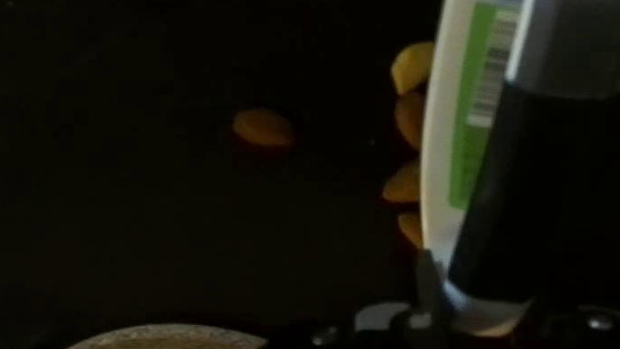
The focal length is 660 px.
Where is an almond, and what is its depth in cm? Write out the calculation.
Pixel: (260, 125)
Edge pixels: (233, 127), (291, 127)
Size in the image = 291 - 233 = 58 px
Physical size ≈ 1.7 cm
Depth = focal length * physical size / size in the image = 660 * 1.7 / 58 = 19.3 cm
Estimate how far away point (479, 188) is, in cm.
12.8
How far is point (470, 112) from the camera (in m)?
0.15
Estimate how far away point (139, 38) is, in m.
0.19
